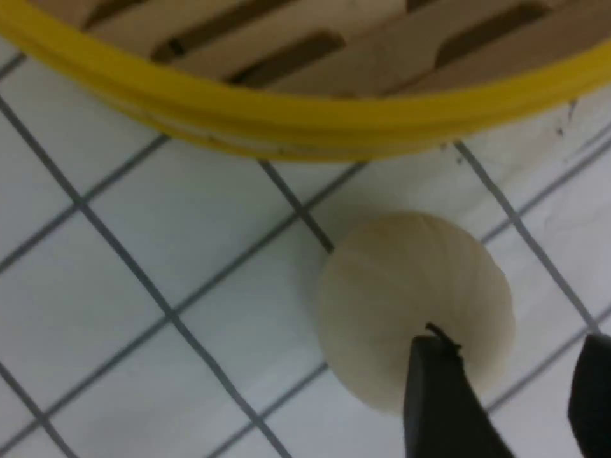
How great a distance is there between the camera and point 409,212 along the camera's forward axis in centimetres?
16.8

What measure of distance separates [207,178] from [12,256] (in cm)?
5.8

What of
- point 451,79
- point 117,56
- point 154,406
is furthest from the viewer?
point 154,406

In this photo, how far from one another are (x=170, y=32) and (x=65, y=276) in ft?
0.24

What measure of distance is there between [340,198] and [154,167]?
53 mm

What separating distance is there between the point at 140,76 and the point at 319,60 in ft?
0.20

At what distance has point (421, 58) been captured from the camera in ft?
0.47

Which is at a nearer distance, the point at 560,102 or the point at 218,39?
the point at 560,102

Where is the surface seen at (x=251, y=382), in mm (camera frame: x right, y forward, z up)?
(-16, 166, -45)

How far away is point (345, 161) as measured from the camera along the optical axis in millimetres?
164

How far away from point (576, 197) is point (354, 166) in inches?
2.68

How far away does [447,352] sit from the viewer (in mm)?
107

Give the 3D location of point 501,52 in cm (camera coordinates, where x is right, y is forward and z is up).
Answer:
(4.8, 14.5, 4.4)

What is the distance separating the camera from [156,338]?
0.534ft

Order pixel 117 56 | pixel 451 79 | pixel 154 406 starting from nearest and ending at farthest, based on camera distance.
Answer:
pixel 117 56 → pixel 451 79 → pixel 154 406

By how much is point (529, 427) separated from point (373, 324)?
0.07m

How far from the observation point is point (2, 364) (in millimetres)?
159

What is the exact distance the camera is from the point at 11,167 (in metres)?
0.16

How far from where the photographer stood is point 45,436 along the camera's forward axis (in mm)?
161

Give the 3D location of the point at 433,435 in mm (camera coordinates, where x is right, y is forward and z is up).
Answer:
(19, 85, -31)

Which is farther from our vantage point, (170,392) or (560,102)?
(170,392)

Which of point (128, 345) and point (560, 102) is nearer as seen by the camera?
point (560, 102)

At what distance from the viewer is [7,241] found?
0.16 metres
